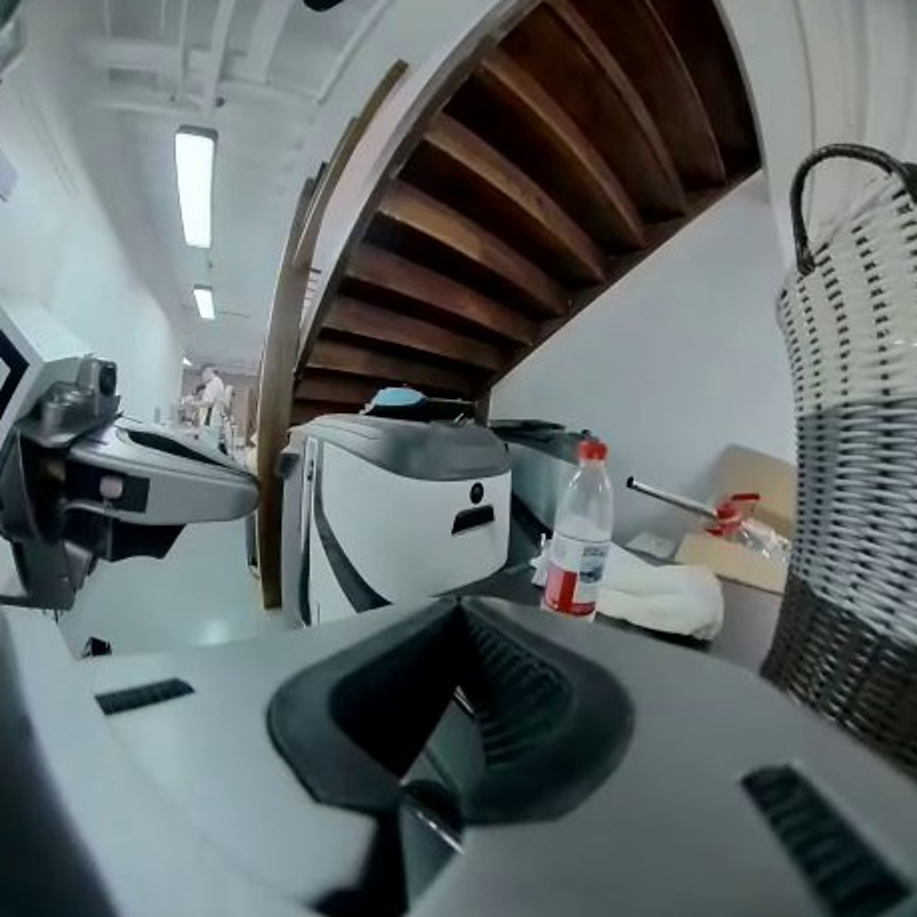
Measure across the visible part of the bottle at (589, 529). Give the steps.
Physical size ≈ 5.7 cm
Opposite edges: (556, 523), (609, 533)
Size in pixels = sqrt((609 - 556)^2 + (533 - 523)^2) = 54 px
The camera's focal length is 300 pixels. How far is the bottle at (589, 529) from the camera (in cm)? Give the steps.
Depth = focal length * physical size / size in pixels = 300 * 5.7 / 54 = 31.7 cm
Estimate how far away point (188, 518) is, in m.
0.122
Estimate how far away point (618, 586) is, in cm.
38.0
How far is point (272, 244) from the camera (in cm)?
211.1
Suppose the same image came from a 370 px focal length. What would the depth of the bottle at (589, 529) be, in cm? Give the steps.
Depth = focal length * physical size / size in pixels = 370 * 5.7 / 54 = 39.1 cm
